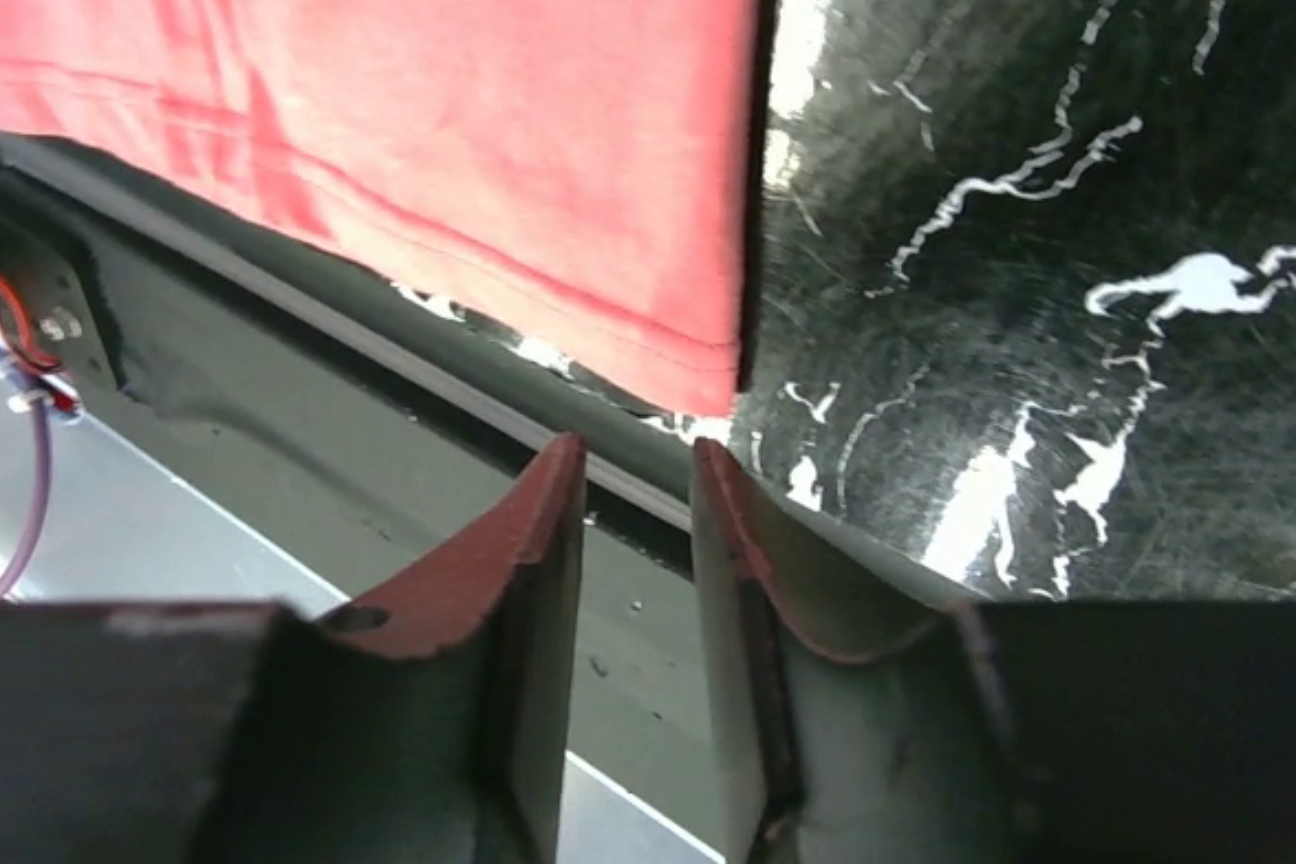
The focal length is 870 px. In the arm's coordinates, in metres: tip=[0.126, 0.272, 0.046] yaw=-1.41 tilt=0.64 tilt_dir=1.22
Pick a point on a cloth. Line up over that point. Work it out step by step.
Cloth: at (439, 42)
Going straight down, the gripper lands at: (723, 369)
Offset right in the picture: about -0.068 m
Offset up in the picture: about 0.055 m
Picture right, in the arm's axes = (cos(yaw), sin(yaw)) = (cos(-1.41), sin(-1.41)) = (0.160, -0.987)
Picture up, in the arm's axes = (-sin(yaw), cos(yaw)) = (0.987, 0.160)
Move = offset right * picture right + offset up * picture up = -0.068 * (0.160, -0.987) + 0.055 * (0.987, 0.160) = (0.043, 0.076) m
Goal = tip + move = (0.126, 0.272) + (0.043, 0.076) = (0.169, 0.348) m
Length of the move = sqrt(0.043^2 + 0.076^2) = 0.087 m
Lined up to begin with (within 0.02 m)? 0.087 >= 0.02, so no
